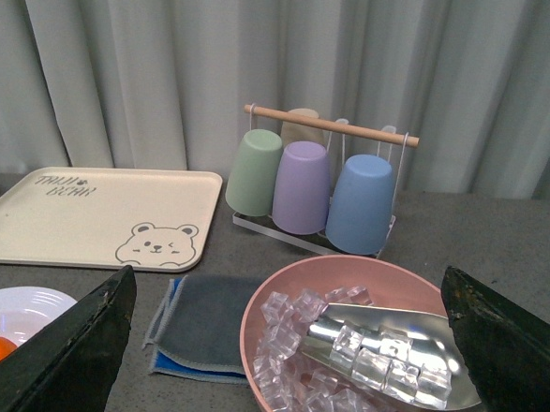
Based on the image, should the gripper go right or left to steer clear of the silver scoop at (400, 336)? left
What direction should the gripper shift laterally to get farther from the pink bowl at (381, 276)? left
In the camera frame, which vertical direction should the end effector take to move toward the silver scoop at (400, 336): up or down? down
